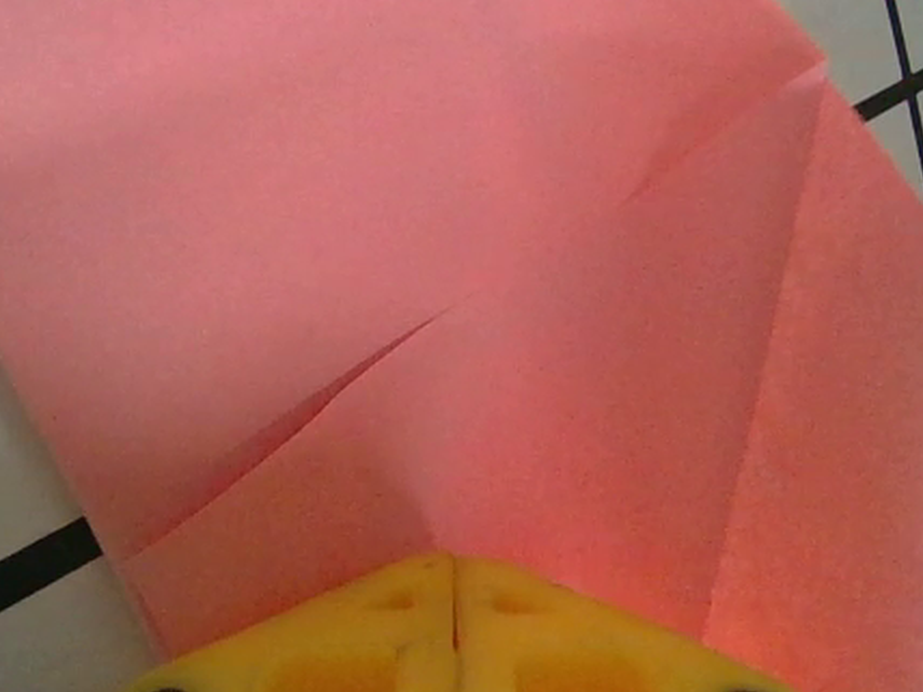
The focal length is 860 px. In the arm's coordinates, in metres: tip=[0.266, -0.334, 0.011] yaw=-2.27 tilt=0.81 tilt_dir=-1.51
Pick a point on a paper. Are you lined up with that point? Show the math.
Paper: at (389, 199)
Where the gripper would land if it went straight down: (435, 598)
Offset right in the image: about -0.007 m
Offset up in the image: about 0.045 m
Image right, in the arm's axes = (cos(yaw), sin(yaw)) = (cos(-2.27), sin(-2.27)) = (-0.644, -0.765)
Image up, in the arm's axes = (-sin(yaw), cos(yaw)) = (0.765, -0.644)
Move = offset right * image right + offset up * image up = -0.007 * (-0.644, -0.765) + 0.045 * (0.765, -0.644) = (0.039, -0.024) m
New position = tip + move = (0.266, -0.334) + (0.039, -0.024) = (0.305, -0.358) m
Length of the move = sqrt(0.039^2 + (-0.024)^2) = 0.046 m
Lined up (within 0.02 m)? 0.046 >= 0.02, so no
